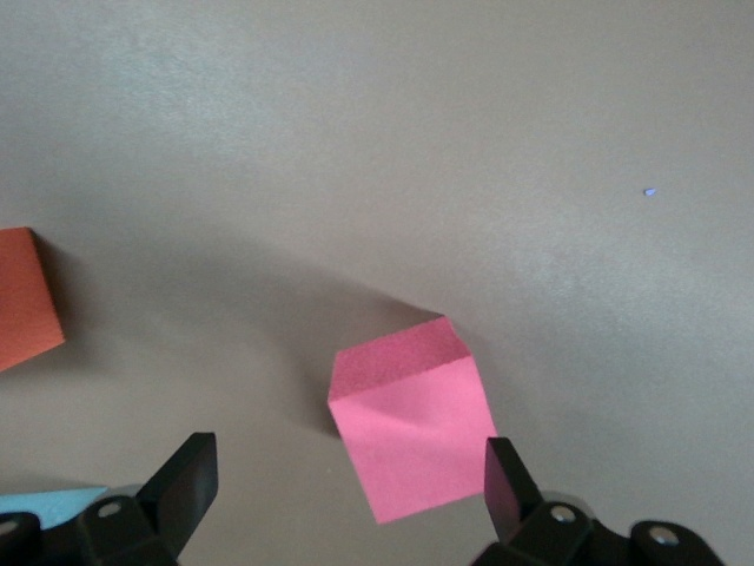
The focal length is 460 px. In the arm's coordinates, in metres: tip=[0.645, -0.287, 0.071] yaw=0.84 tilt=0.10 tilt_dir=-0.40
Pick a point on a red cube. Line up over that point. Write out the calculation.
Red cube: at (412, 429)
Spot straight below the gripper: (353, 438)
Gap right in the image ≈ 0.024 m
Gap up in the image ≈ 0.003 m
Image right, in the arm's axes = (cos(yaw), sin(yaw)) = (cos(0.84), sin(0.84)) = (0.667, 0.745)
Image up, in the arm's axes = (-sin(yaw), cos(yaw)) = (-0.745, 0.667)
Move = gap right × image right + gap up × image up = 0.024 × (0.667, 0.745) + 0.003 × (-0.745, 0.667) = (0.014, 0.020) m
Target = tip + move = (0.645, -0.287) + (0.014, 0.020) = (0.659, -0.267) m
Distance to move = √(0.014² + 0.020²) = 0.024 m
Lined up to begin with (within 0.02 m)? 0.024 ≥ 0.02, so no
